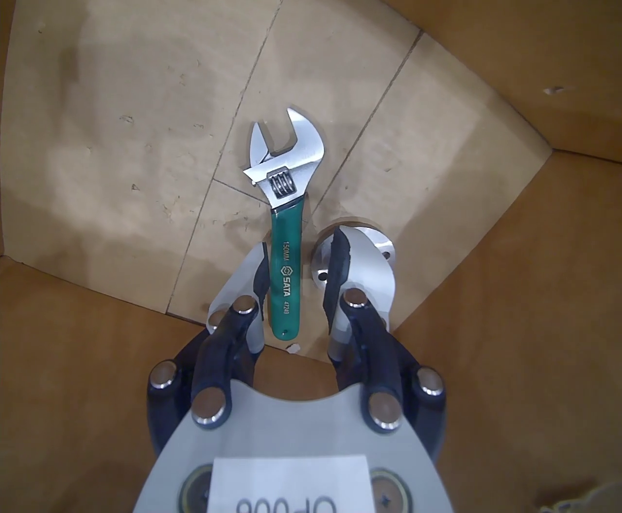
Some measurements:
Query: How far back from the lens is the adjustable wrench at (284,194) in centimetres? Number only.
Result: 12.8
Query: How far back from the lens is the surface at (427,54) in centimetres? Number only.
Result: 10.5
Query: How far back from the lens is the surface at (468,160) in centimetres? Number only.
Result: 12.9
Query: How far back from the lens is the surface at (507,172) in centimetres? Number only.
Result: 13.3
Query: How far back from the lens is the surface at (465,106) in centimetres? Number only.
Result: 11.6
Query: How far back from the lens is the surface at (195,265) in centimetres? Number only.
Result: 15.5
